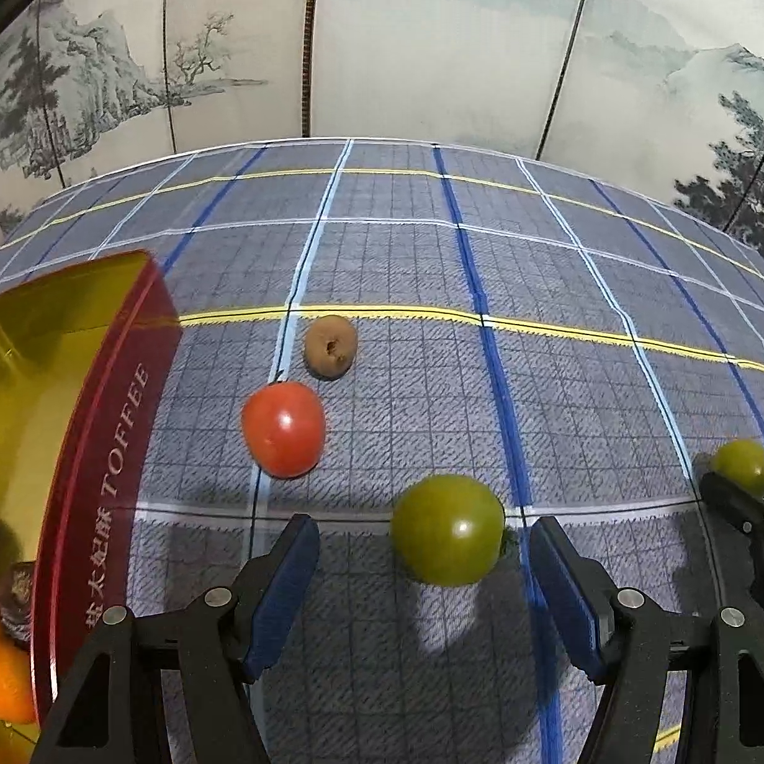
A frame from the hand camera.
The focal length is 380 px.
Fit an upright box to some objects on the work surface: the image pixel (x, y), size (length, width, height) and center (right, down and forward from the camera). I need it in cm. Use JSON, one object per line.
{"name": "red tomato", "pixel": [283, 424], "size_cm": [2.8, 2.8, 2.8], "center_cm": [-3.5, 2.0, 13.6]}
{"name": "brown round nut", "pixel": [331, 341], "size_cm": [2.2, 2.1, 2.2], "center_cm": [-2.2, -1.3, 16.8]}

